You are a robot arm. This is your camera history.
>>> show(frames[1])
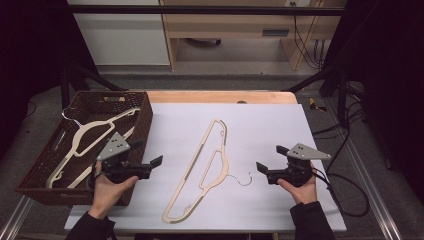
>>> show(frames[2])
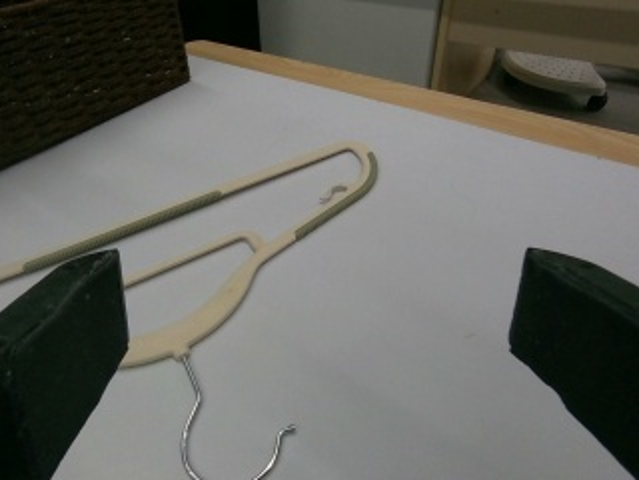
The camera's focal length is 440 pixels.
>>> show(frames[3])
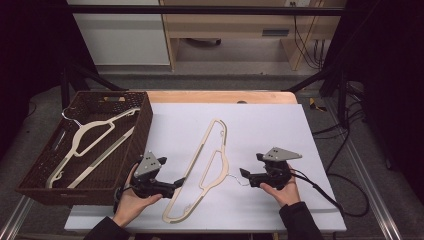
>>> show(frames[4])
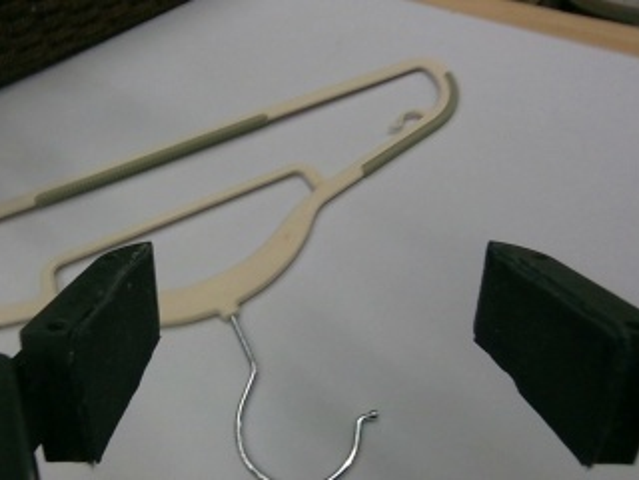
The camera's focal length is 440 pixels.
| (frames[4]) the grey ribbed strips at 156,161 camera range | 26.0 cm. |
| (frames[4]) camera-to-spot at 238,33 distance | 37.4 cm. |
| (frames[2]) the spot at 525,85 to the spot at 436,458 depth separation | 167.6 cm. |
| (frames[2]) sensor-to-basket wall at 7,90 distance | 35.8 cm. |
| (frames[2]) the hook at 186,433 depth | 20.1 cm. |
